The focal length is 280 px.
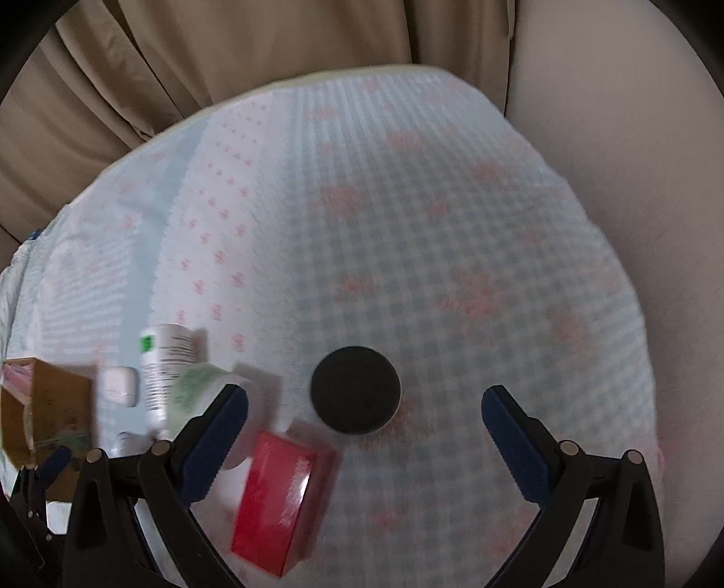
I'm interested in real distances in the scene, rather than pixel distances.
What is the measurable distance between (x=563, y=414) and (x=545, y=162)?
326 mm

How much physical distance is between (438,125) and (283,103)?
0.27 m

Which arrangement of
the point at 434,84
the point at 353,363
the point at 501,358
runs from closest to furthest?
the point at 353,363 → the point at 501,358 → the point at 434,84

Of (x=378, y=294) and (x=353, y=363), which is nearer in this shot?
(x=353, y=363)

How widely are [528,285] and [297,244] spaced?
20.7cm

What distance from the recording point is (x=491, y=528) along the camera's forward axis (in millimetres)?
130

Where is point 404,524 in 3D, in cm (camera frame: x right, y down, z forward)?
(2.9, 14.6, 14.3)

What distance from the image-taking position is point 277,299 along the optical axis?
22.5 cm

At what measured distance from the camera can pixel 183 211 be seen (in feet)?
0.96

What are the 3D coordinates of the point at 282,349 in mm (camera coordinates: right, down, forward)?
(-62, 32, 208)

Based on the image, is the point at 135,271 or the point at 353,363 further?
the point at 135,271

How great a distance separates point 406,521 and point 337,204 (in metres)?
0.28

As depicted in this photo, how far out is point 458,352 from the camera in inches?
7.36

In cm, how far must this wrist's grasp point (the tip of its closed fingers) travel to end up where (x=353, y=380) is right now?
2.3

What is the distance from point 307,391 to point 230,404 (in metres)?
0.10

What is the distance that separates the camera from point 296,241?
9.66 inches

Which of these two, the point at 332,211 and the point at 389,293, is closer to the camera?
the point at 389,293

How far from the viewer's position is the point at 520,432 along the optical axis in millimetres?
71

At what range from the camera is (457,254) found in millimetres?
218

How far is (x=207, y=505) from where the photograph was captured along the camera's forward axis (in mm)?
161

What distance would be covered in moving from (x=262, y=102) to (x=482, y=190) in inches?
16.80

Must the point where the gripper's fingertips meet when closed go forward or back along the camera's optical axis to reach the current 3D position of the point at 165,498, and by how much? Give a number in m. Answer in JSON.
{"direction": "back", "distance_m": 0.088}

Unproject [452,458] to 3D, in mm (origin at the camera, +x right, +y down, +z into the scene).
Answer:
(61, 100, 158)

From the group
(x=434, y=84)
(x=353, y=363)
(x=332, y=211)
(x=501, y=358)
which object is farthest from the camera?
(x=434, y=84)

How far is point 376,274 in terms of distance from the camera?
221mm

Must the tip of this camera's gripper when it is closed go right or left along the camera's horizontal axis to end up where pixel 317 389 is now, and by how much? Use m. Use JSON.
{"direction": "left", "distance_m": 0.026}

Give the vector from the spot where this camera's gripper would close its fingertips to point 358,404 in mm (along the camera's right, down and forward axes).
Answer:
(-3, 16, 17)
